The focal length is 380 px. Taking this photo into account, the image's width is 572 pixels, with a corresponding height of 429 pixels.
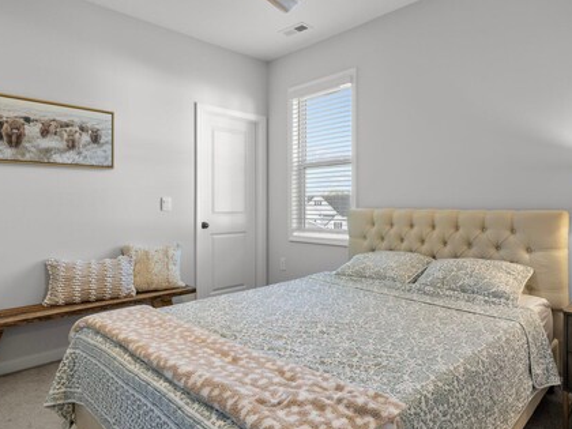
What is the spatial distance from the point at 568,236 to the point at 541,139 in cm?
63

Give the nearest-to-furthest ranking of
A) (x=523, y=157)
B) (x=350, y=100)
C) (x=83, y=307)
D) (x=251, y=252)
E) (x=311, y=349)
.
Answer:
(x=311, y=349) < (x=523, y=157) < (x=83, y=307) < (x=350, y=100) < (x=251, y=252)

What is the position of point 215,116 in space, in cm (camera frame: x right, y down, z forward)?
(-69, -100, 402)

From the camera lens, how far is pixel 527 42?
2.33 meters

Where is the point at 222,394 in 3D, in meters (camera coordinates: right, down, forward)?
(-0.17, 0.49, 1.08)

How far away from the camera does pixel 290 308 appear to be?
2.08m

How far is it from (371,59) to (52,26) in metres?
2.48

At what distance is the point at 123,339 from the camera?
1.58 meters

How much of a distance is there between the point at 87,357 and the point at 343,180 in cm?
256

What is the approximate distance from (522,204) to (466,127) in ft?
2.26

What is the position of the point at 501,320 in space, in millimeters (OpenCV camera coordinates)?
(1020, 499, 1699)

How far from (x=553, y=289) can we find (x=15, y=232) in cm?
360

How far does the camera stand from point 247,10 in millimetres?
3198

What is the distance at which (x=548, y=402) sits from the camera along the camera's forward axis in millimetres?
2111

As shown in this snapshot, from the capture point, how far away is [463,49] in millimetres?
2660

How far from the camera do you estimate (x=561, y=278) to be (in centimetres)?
208

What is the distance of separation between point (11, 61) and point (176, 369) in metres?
2.79

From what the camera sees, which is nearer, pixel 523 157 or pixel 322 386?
pixel 322 386

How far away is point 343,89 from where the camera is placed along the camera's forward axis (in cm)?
361

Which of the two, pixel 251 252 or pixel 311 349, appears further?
pixel 251 252

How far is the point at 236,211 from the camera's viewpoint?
4.21m

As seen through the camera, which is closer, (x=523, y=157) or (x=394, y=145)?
(x=523, y=157)

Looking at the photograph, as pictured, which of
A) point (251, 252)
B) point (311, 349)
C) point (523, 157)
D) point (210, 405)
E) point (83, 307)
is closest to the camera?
point (210, 405)
